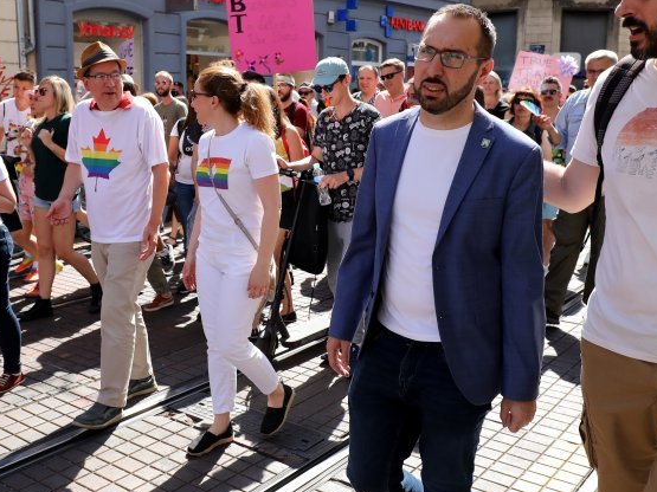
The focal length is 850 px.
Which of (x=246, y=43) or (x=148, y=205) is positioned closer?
(x=148, y=205)

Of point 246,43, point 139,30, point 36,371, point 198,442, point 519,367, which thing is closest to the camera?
point 519,367

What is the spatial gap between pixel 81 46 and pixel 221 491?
537 inches

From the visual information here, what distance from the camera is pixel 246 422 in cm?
490

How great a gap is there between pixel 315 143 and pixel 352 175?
52 centimetres

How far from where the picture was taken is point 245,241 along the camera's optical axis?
435 centimetres

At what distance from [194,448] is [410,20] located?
876 inches

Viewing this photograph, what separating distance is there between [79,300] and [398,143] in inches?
221

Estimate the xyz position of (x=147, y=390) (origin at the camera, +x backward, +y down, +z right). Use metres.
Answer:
(-5.28, 0.91, -1.14)

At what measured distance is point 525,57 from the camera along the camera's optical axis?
14.2 meters

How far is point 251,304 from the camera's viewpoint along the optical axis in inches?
172

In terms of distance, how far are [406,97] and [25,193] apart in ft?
13.1

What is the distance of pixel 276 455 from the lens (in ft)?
14.6

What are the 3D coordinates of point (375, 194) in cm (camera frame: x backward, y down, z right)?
(-280, -17, 16)

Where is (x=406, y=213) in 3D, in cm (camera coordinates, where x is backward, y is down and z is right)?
(-271, -10, 25)

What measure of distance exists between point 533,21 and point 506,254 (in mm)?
37240

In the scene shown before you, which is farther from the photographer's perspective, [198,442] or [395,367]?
[198,442]

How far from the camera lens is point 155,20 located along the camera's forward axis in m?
17.2

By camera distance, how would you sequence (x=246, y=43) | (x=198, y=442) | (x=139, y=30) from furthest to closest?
(x=139, y=30) > (x=246, y=43) > (x=198, y=442)

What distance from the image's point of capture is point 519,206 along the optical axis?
2.57 metres

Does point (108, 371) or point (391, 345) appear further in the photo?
point (108, 371)

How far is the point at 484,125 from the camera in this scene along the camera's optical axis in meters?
2.65

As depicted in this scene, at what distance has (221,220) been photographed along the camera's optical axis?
4.33m
